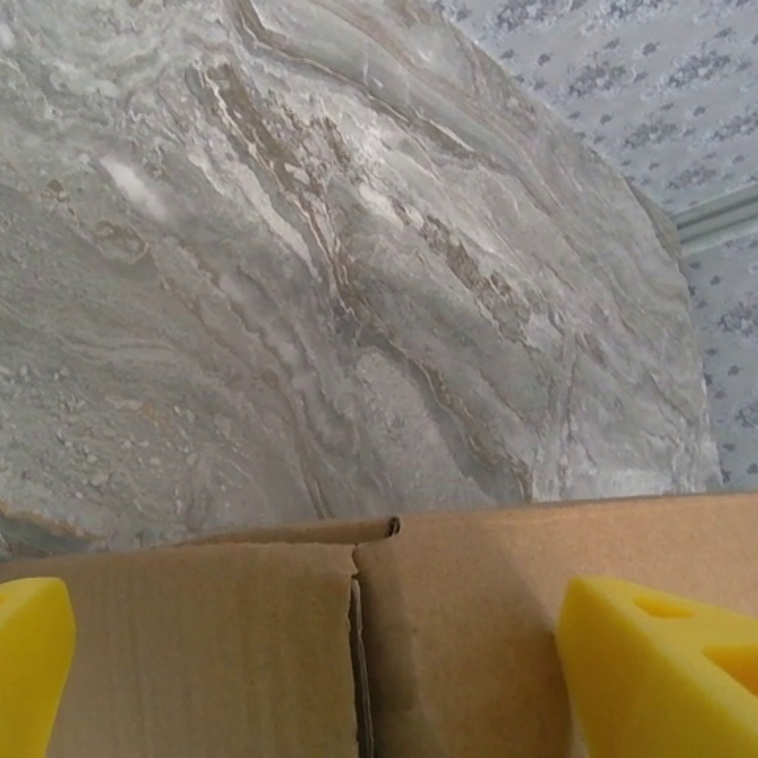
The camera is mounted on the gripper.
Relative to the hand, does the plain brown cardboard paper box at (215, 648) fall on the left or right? Left for the plain brown cardboard paper box at (215, 648).
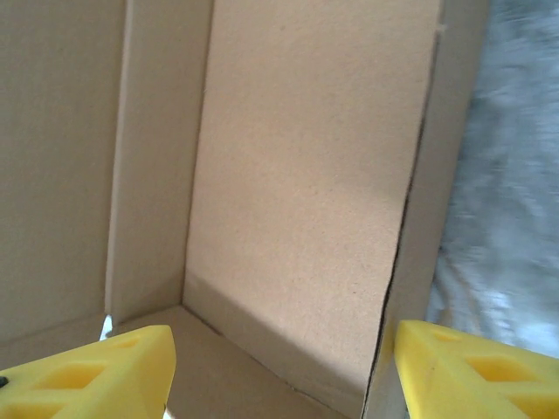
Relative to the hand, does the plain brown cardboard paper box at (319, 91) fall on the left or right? Right for the plain brown cardboard paper box at (319, 91).
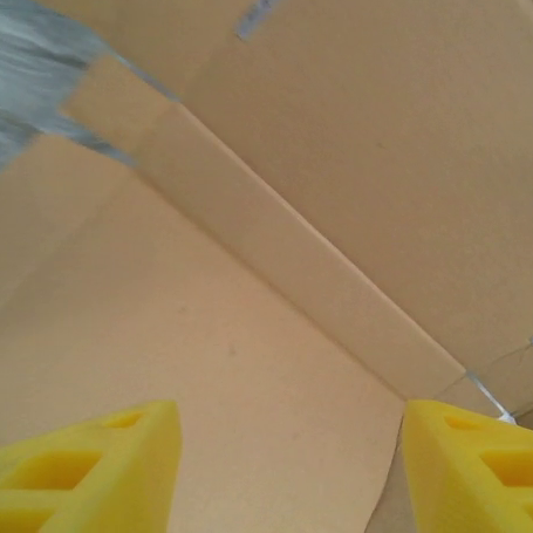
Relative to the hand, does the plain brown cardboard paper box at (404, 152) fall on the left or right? Right for the plain brown cardboard paper box at (404, 152).
